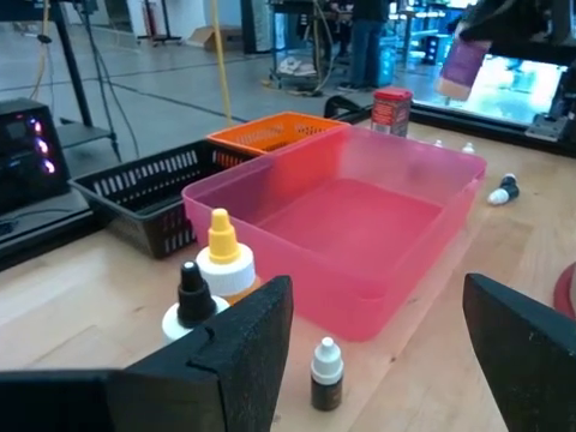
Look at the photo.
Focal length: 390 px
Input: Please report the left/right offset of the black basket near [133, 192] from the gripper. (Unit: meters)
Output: Left 0.221 m
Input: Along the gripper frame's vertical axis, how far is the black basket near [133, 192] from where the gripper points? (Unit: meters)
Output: Down 0.052 m
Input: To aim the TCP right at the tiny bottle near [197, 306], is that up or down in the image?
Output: Down
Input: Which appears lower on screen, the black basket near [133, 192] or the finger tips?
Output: The finger tips
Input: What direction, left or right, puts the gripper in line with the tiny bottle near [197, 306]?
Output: Left
